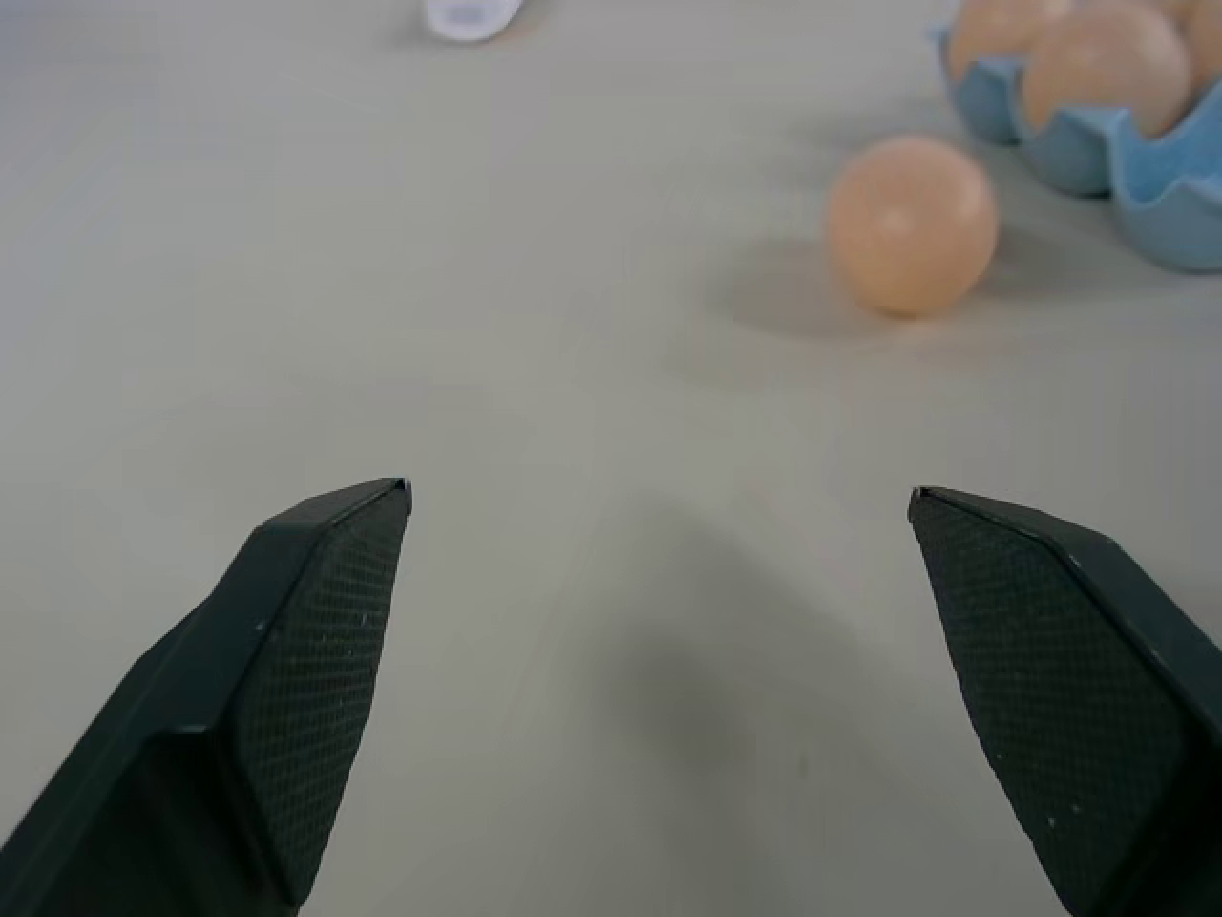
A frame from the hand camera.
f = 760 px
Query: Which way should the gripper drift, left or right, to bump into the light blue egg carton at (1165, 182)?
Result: right
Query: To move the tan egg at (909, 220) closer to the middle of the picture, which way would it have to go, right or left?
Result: left
